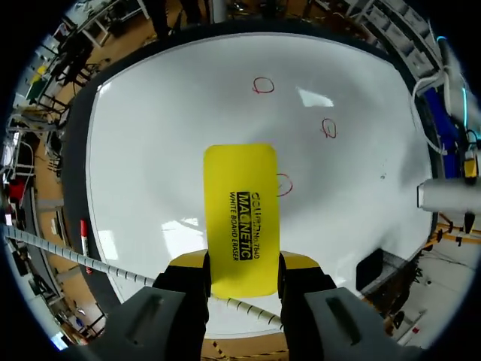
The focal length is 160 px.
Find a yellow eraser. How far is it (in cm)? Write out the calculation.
Position in the image: (239, 172)
Opposite edges: (206, 222), (278, 219)
Apparent size = sqrt((278 - 206)**2 + (222 - 219)**2) = 72 px
True size ~ 4.3 cm
Distance = focal length * true size / apparent size = 160 * 4.3 / 72 = 9.6 cm
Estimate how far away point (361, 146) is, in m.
0.210
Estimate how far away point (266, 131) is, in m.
0.207
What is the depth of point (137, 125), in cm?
20.4
